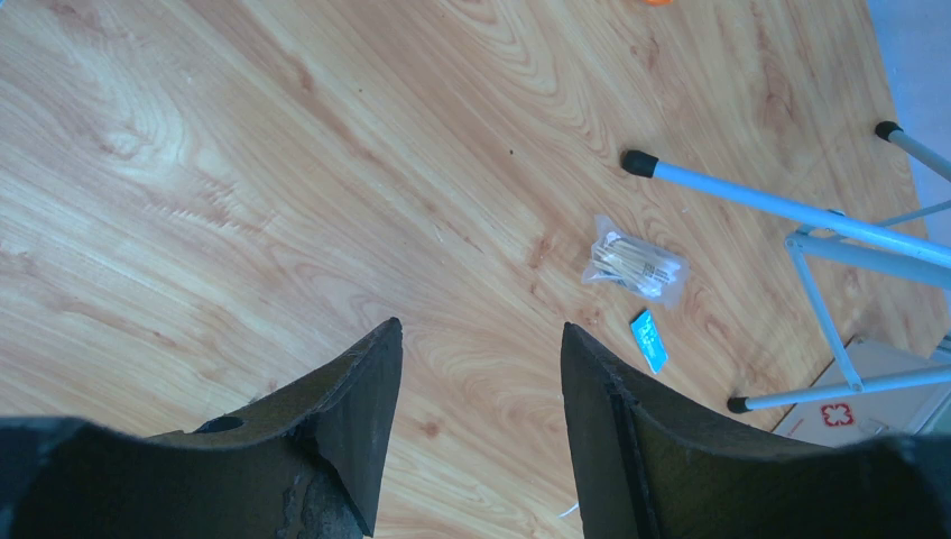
How far ahead of your fingertips is the blue packet @ <645, 331>, counting only the way the gripper faces (centimetres)? Leave out the unit. 17.3
Do I correct left or right to get aligned with the blue packet @ <645, 331>? right
